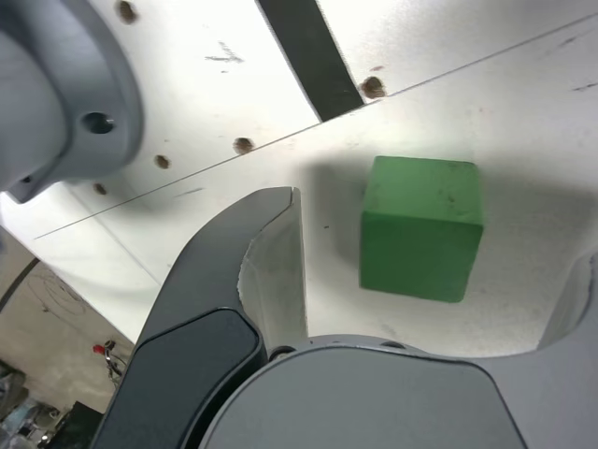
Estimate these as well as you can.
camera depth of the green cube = 12 cm.
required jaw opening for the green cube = 4 cm.
